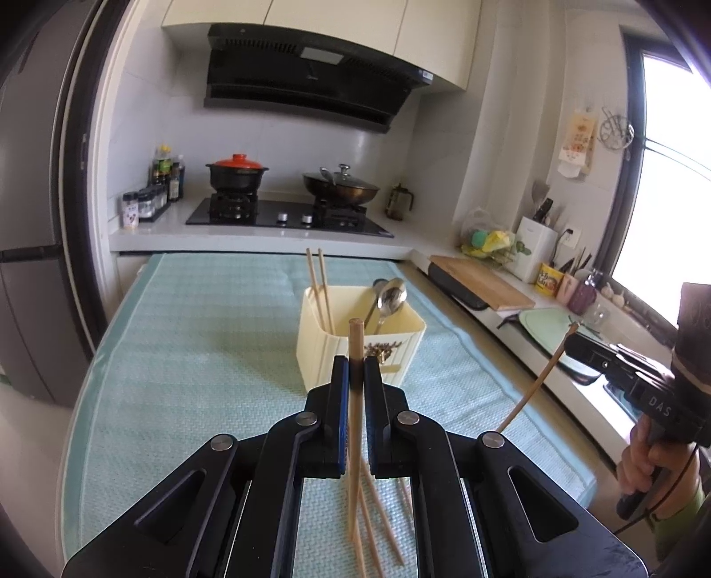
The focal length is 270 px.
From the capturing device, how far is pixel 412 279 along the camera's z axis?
871 millimetres

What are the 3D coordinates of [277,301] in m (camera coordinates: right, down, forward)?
(-0.165, 0.015, 0.587)

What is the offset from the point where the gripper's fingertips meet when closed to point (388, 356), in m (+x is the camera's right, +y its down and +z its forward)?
(0.047, 0.049, 0.234)

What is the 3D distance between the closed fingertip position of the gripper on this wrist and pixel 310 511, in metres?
0.230

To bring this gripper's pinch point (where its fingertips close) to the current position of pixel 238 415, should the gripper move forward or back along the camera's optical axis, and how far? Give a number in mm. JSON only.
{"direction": "forward", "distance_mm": 190}

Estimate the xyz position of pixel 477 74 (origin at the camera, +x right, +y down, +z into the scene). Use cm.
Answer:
(53.9, -95.2, 80.9)

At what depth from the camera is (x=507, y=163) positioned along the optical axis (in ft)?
3.142

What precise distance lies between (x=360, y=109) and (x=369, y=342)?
3.792 ft

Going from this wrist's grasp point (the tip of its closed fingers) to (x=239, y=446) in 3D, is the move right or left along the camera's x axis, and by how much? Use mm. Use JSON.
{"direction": "left", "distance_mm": 33}

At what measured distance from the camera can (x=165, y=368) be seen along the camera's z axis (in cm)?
34.4

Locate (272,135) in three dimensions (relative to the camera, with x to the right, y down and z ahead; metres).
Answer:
(-0.379, -0.739, 1.087)

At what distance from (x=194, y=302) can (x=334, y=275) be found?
0.383 metres

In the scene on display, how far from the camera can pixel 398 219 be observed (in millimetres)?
1386

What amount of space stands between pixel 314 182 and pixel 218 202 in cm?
36.8

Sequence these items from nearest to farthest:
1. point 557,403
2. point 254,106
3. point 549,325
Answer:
point 557,403, point 549,325, point 254,106

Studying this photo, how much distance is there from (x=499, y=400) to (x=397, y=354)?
0.255m

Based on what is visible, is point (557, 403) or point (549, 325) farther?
point (549, 325)

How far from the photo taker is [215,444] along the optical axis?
0.063 meters

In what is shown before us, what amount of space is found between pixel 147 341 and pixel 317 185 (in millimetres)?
803

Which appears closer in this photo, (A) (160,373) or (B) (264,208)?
(A) (160,373)

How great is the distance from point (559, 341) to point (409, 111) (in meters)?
1.323

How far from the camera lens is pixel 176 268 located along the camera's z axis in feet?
1.981

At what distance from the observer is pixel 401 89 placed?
3.175ft

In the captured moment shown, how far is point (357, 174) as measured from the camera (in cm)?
132.7

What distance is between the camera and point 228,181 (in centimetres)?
84.3

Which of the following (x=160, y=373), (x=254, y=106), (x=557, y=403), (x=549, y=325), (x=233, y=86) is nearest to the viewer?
(x=160, y=373)

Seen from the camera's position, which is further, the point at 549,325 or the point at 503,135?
the point at 503,135
